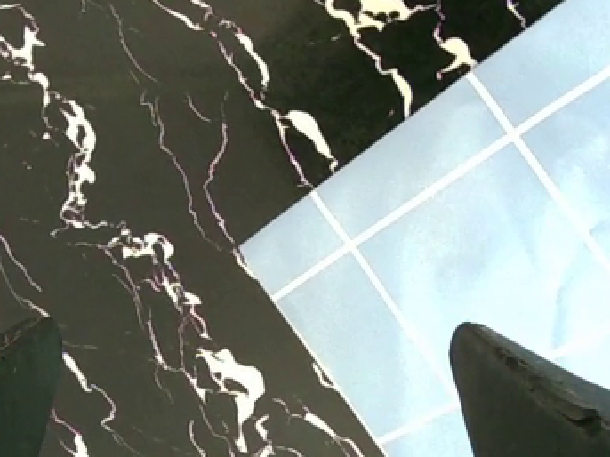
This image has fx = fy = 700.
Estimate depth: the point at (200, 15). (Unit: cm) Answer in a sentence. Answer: The z-distance from the camera to the point at (200, 15) is 31.1 cm.
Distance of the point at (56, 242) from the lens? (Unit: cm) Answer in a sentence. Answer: From where the picture was taken, the point at (56, 242) is about 37.2 cm away.
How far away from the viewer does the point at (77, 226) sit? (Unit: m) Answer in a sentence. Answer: From the lens, the point at (77, 226) is about 0.364 m away.
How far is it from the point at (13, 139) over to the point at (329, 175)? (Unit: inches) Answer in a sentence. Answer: As the crow flies, the point at (13, 139) to the point at (329, 175) is 7.1 in.
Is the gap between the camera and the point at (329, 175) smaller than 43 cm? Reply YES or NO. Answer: YES
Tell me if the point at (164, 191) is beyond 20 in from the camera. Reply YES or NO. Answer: NO
